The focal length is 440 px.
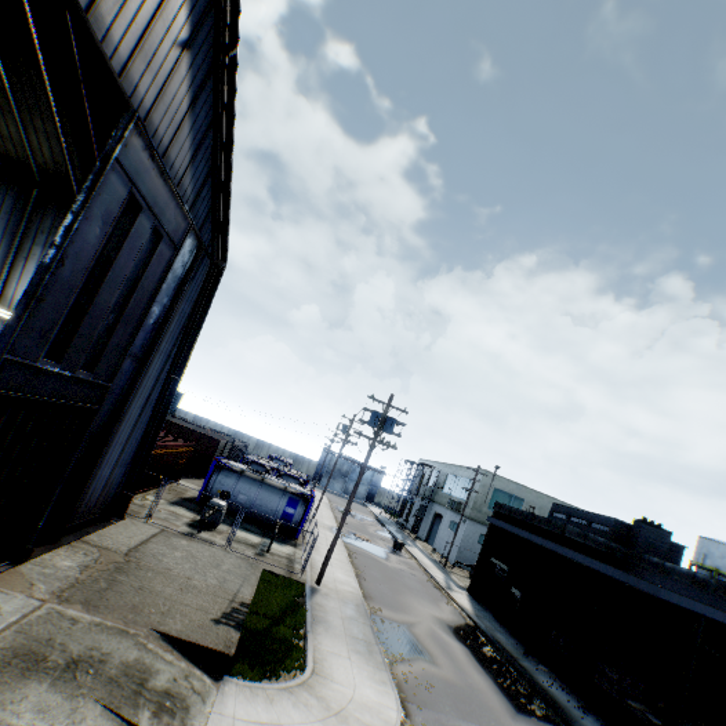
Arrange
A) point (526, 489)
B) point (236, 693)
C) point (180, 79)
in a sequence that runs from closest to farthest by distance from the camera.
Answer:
point (236, 693)
point (180, 79)
point (526, 489)

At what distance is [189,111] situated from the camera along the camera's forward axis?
11.9 meters

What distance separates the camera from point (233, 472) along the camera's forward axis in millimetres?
28582

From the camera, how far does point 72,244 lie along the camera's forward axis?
9.24 meters

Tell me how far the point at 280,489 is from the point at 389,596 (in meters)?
9.74

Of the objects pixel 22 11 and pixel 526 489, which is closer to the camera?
pixel 22 11

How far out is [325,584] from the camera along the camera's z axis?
21042mm

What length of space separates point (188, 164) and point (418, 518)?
5396 centimetres

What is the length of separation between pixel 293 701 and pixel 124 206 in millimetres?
12517

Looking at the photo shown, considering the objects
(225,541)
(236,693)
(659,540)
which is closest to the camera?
(236,693)

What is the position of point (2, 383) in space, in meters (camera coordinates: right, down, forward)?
(-6.85, 0.43, 8.75)

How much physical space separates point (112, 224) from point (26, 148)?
9812mm

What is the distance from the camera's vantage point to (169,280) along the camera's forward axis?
14452 mm

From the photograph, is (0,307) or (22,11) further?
(0,307)

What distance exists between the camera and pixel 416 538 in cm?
5196

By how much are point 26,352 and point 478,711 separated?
16.8 metres

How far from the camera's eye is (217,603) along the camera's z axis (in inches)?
529

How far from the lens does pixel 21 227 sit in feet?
57.5

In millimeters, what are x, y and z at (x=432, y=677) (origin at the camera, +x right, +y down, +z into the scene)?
(2606, 11706, 15481)

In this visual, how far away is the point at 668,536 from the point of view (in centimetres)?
2488

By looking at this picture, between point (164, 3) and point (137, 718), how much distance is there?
45.2ft

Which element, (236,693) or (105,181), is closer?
(105,181)

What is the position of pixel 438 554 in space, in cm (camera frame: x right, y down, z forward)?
(821, 2084, 4603)
